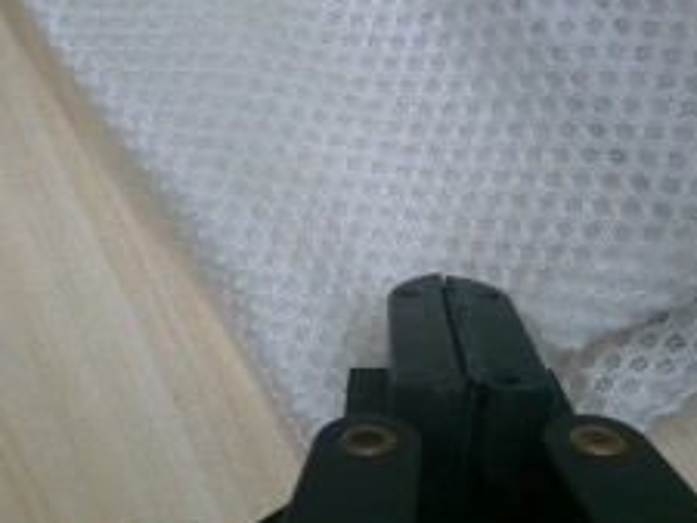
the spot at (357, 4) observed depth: 129 mm
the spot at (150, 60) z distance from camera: 134 mm
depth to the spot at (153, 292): 125 mm
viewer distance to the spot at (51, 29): 139 mm
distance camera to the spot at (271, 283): 118 mm
